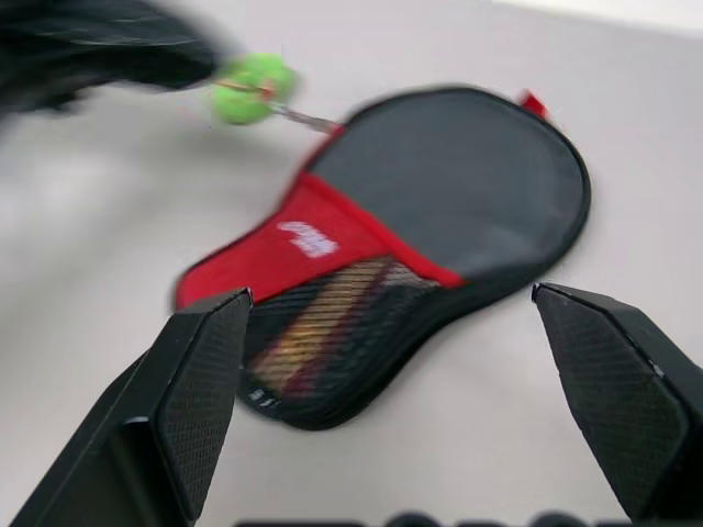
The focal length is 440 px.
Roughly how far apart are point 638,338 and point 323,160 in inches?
10.21

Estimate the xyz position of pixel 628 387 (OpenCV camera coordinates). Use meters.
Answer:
(0.047, 0.021, 0.070)

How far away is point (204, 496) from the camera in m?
0.074

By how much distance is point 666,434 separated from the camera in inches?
2.46

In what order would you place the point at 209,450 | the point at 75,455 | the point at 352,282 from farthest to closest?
the point at 352,282 > the point at 209,450 > the point at 75,455

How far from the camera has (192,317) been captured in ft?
0.261

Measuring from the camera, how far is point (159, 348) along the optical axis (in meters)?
0.072

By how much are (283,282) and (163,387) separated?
7.30 inches

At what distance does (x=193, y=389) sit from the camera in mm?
70

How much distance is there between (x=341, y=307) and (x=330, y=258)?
0.109 feet

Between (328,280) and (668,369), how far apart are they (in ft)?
0.629

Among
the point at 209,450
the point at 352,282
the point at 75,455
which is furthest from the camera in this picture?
the point at 352,282

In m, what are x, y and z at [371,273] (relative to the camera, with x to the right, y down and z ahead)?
(0.015, 0.007, 0.248)

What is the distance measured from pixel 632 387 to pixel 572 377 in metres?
0.020

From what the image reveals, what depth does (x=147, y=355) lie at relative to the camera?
70 mm

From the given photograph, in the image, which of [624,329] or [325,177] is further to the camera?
[325,177]

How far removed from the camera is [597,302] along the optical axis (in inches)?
3.34

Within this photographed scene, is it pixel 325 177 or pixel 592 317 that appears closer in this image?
pixel 592 317

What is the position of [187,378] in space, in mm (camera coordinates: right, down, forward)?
(-25, 19, 68)

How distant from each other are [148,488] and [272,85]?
0.353 metres

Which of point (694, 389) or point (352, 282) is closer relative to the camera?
point (694, 389)

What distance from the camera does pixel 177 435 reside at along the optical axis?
0.064m

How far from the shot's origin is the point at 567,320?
9.2cm
